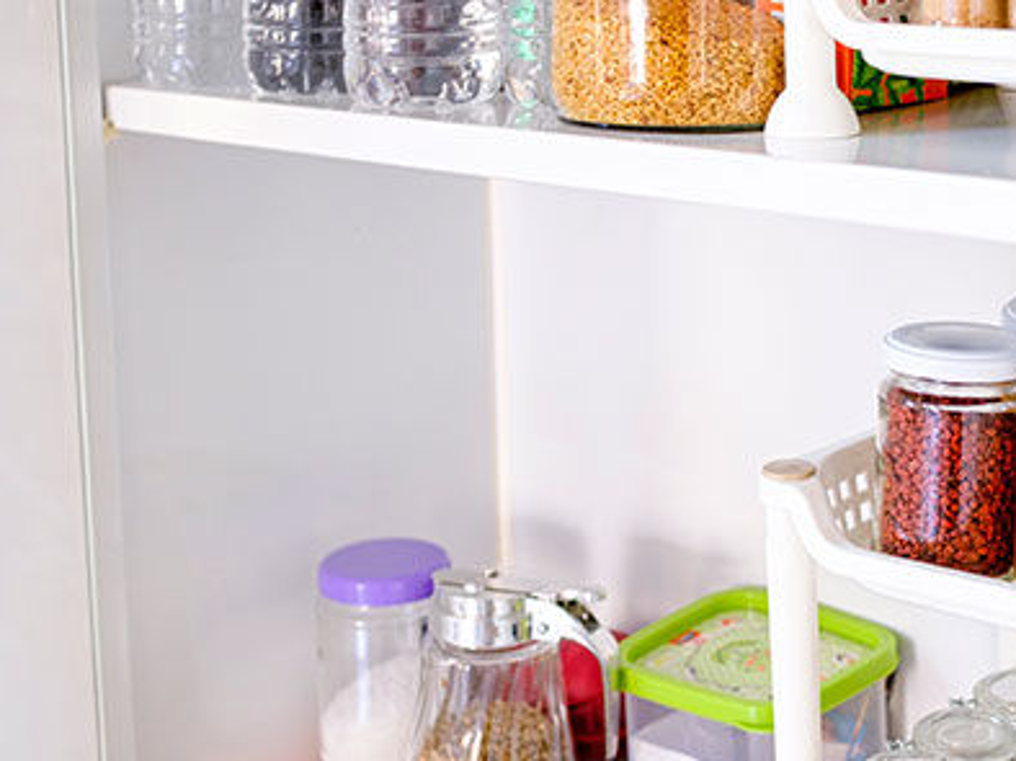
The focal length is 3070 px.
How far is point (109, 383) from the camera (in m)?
1.623
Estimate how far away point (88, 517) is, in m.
1.625
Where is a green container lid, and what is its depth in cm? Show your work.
Position in the image: (741, 659)
Opposite edges: (622, 664), (898, 653)
Size in the image = √((898 − 622)² + (664 − 653)²) = 276 px
True size ≈ 15.2 cm
Distance = focal length × true size / size in the image = 3070 × 15.2 / 276 = 169.1 cm
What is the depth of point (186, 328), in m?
1.670
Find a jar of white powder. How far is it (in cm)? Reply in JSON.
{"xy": [372, 656], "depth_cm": 175.1}
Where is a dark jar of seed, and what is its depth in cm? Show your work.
Position in the image: (950, 444)
Opposite edges: (947, 566), (952, 323)
Size in the image = √((952 − 947)² + (566 − 323)²) = 243 px
True size ≈ 11.0 cm
Distance = focal length × true size / size in the image = 3070 × 11.0 / 243 = 139.0 cm
